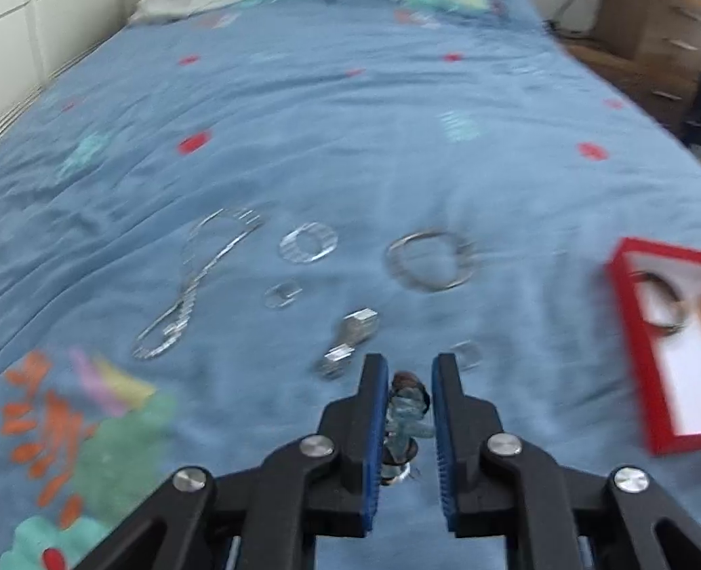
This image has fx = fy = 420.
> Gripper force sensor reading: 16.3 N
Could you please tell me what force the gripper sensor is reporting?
The gripper force sensor is reporting 16.3 N.
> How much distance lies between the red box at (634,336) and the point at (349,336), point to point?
about 23.0 cm
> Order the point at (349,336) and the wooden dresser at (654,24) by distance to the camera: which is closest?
the point at (349,336)
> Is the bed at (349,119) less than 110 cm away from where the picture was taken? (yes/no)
yes
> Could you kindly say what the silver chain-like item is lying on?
It is lying on the blue patterned bed cover.
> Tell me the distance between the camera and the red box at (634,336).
about 28.0 cm
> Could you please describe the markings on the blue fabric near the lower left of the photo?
The fabric there has a colourful printed pattern with orange leaf-like shapes and patches of green, teal, pink and yellow.
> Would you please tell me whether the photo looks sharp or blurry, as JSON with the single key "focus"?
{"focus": "blurry"}
